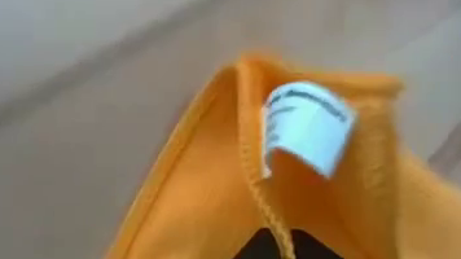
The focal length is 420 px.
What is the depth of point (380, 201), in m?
0.129
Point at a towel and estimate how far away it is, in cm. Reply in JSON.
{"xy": [405, 227], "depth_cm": 15.4}
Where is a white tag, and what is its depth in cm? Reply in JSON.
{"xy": [308, 119], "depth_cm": 9.3}
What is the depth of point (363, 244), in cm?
13.3
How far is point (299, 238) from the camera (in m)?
0.098
